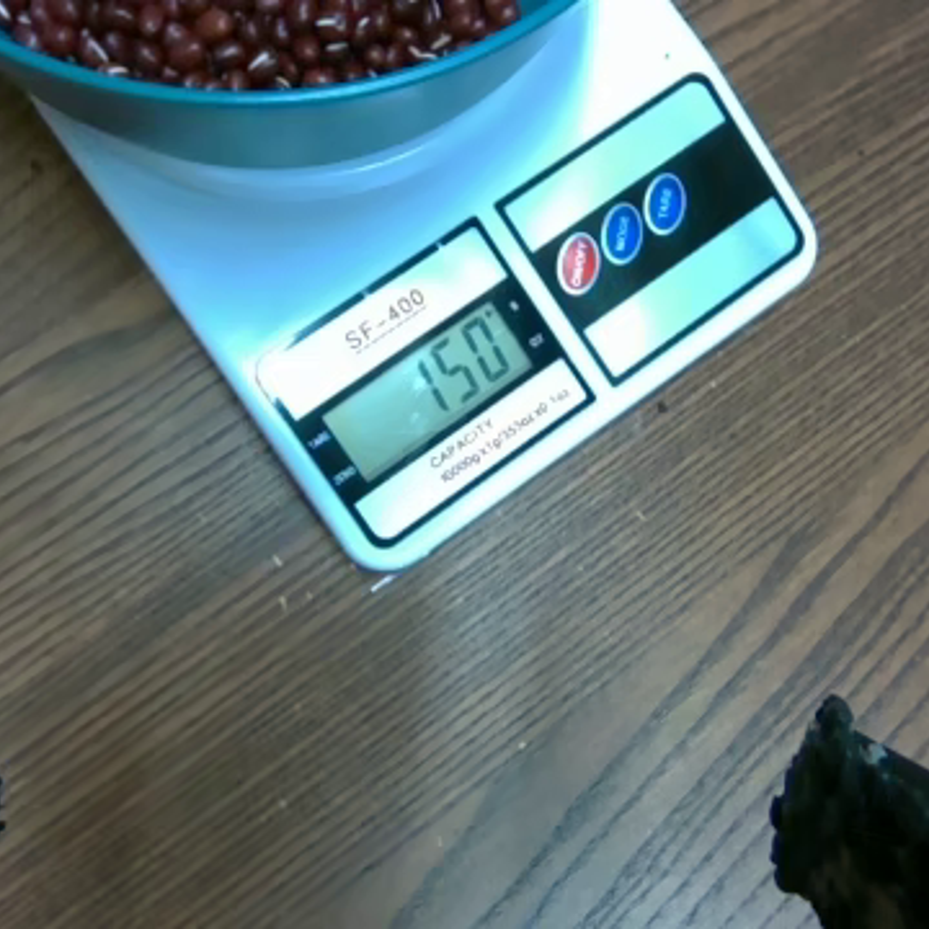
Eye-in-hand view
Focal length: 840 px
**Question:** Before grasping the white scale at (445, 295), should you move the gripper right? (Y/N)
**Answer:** Y

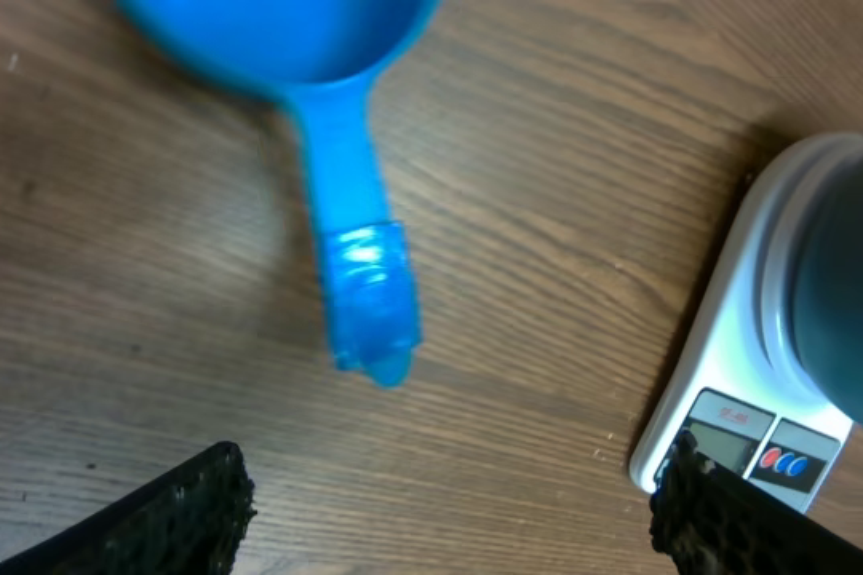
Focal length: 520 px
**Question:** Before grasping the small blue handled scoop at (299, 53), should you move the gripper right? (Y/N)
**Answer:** N

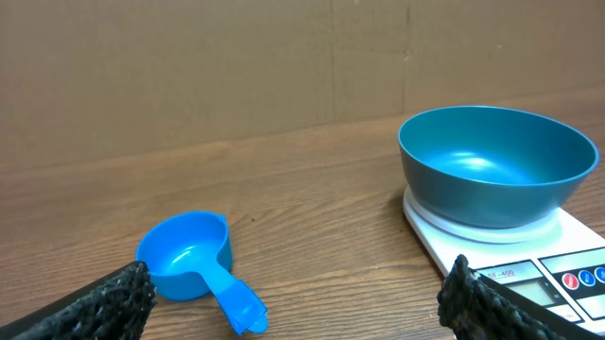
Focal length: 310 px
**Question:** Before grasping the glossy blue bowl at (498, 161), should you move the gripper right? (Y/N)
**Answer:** Y

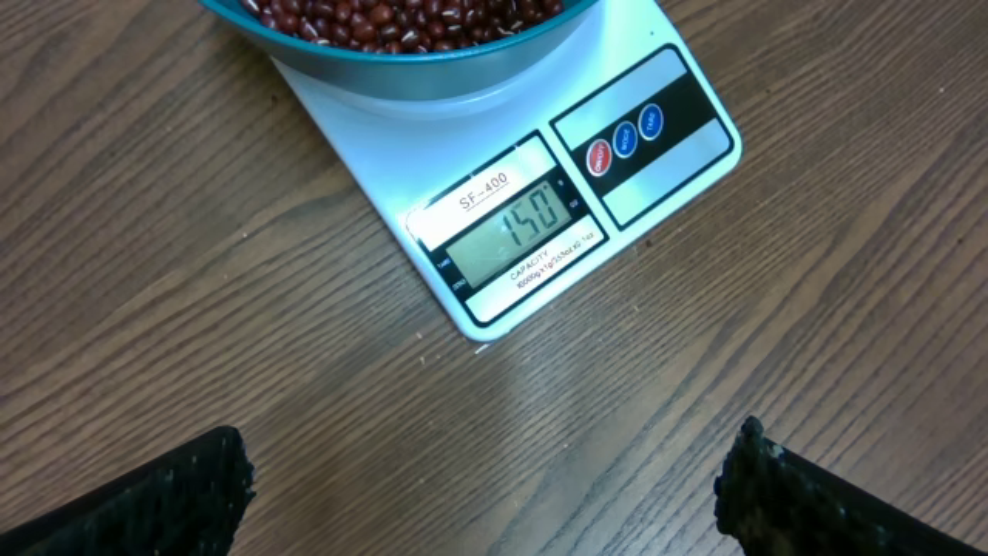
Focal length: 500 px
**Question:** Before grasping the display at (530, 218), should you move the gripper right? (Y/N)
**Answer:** Y

